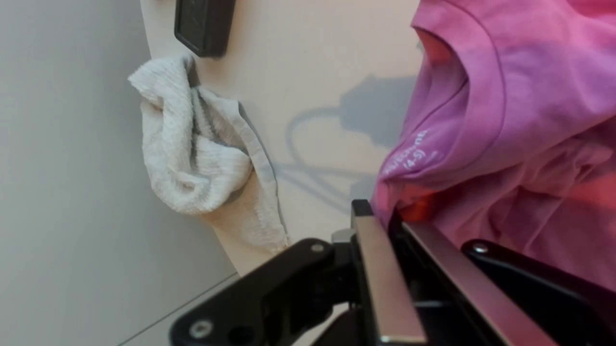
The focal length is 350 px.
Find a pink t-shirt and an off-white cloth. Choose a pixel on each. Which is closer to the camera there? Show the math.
Pink t-shirt: pixel (503, 150), depth ≈ 12.5 cm
Off-white cloth: pixel (210, 172), depth ≈ 37.9 cm
Depths: 12.5 < 37.9
Closer to the camera: pink t-shirt
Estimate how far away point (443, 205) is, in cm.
15.7
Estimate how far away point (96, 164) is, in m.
0.62
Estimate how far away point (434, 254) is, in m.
0.11
